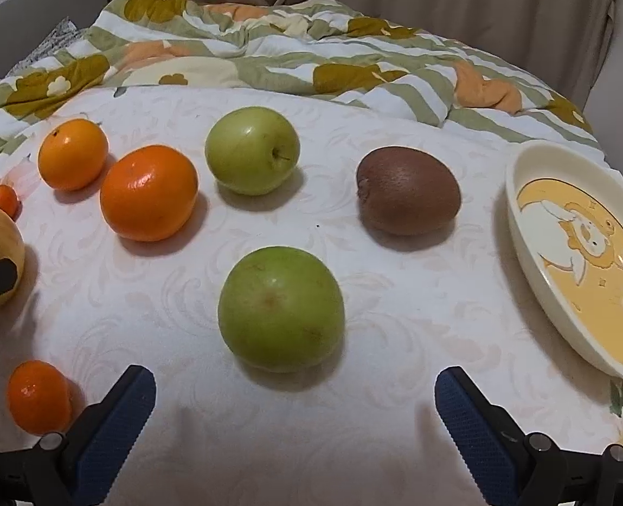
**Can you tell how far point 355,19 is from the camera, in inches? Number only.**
35.0

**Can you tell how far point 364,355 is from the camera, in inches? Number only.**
5.8

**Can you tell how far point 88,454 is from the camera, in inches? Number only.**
2.2

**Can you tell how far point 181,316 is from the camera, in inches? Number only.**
6.1

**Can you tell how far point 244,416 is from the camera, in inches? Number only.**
5.1

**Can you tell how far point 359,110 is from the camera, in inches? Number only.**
10.4

